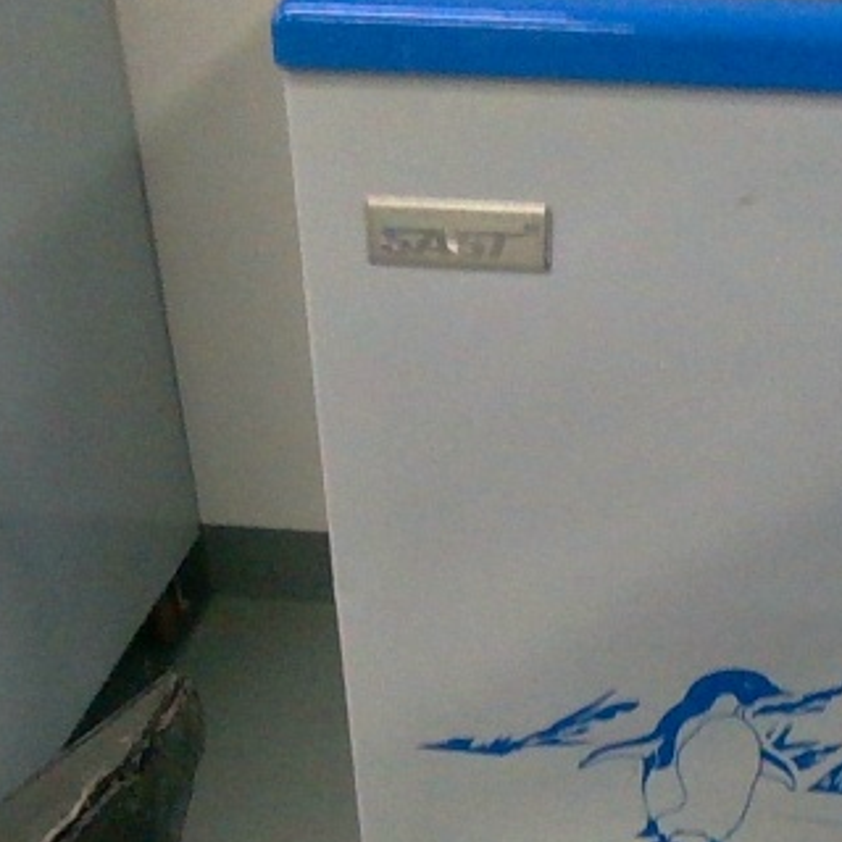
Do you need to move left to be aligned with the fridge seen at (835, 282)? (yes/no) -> no
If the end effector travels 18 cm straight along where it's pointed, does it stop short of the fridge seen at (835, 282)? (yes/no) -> yes
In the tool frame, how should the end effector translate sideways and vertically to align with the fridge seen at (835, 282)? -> right by 10.7 cm and down by 5.4 cm
